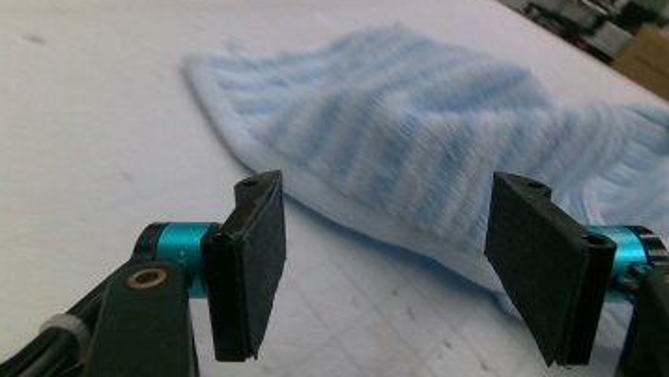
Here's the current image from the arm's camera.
<question>Between the spot at pixel (2, 114) and the spot at pixel (662, 32), which is at greater depth?</question>
<answer>The spot at pixel (662, 32)</answer>
<question>Compare the depth of the spot at pixel (228, 273) and the spot at pixel (176, 187); which is closer to the camera?</question>
<answer>The spot at pixel (228, 273)</answer>
<question>Say the depth of the spot at pixel (458, 152). Write numbers in words.</question>
<answer>Fourteen centimetres</answer>
